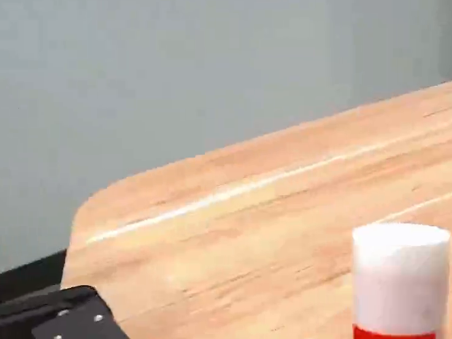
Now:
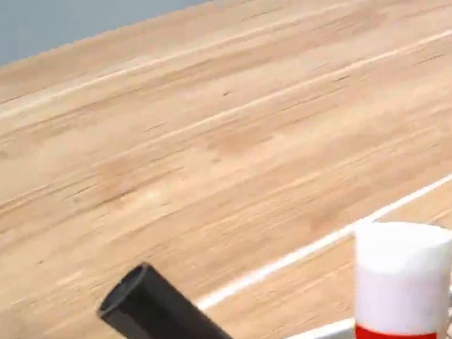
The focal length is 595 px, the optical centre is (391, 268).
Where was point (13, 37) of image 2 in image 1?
[186, 112]
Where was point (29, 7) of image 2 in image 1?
[202, 86]
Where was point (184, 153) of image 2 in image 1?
hidden
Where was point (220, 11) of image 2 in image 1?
[398, 110]
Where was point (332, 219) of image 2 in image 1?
out of view
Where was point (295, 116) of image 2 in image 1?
out of view
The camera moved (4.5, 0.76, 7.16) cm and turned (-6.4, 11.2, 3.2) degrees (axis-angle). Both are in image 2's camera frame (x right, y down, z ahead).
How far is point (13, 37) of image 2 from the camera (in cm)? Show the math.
In image 1: (186, 112)
Lens distortion: too large to triangulate
Estimated depth ≈ 160.4 cm
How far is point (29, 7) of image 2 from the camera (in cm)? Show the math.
In image 1: (202, 86)
Lens distortion: too large to triangulate
Estimated depth ≈ 159.3 cm
